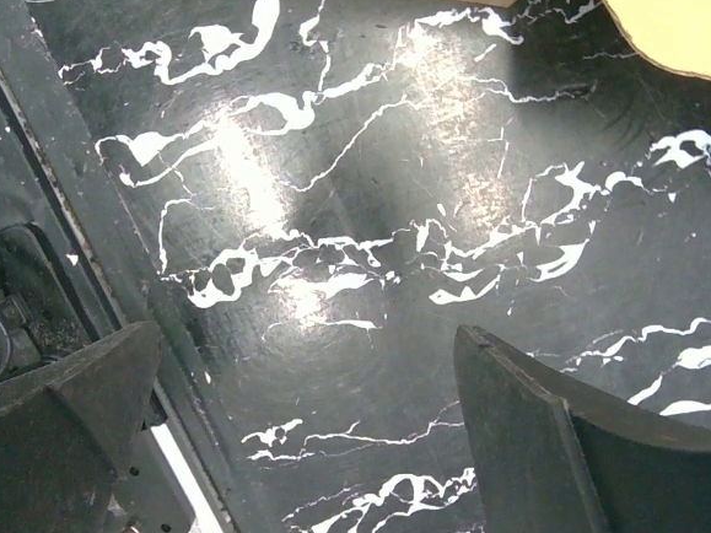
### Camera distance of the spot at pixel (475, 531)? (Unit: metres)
0.307

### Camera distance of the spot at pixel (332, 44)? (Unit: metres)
0.249

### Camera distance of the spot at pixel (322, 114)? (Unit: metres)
0.256

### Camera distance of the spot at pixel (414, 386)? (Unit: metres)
0.287

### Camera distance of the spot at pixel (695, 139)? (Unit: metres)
0.255

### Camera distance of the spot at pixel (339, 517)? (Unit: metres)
0.307

